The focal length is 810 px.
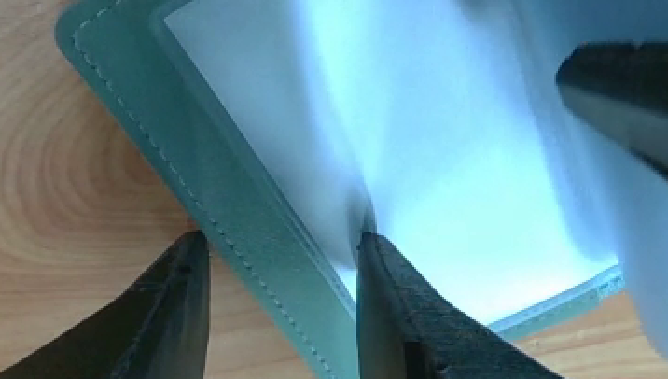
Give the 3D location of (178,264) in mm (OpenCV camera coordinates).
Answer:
(-24, 11, 122)

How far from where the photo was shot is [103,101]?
0.125m

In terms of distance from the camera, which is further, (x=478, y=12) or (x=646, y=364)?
(x=646, y=364)

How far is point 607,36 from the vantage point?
0.127 m

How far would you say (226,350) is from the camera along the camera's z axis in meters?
0.164

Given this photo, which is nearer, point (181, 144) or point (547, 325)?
point (181, 144)

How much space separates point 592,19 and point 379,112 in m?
0.036

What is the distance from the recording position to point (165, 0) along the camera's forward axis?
0.388 feet

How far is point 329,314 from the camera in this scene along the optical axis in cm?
15.8

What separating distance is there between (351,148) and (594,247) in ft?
0.174

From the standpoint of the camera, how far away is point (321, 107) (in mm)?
132

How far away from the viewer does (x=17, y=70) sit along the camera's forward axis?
12.9 centimetres

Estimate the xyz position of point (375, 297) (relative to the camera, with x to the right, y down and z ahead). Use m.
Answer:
(0.006, 0.015, 0.118)

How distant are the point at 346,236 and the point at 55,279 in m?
0.055

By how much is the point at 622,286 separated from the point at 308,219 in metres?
0.067

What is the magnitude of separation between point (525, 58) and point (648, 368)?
8.9cm

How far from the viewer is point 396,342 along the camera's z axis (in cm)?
9.7

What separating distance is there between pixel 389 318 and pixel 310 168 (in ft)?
0.134

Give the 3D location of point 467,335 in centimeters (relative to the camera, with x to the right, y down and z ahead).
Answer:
(1.6, 1.7, 9.8)

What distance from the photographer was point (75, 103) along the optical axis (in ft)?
0.439
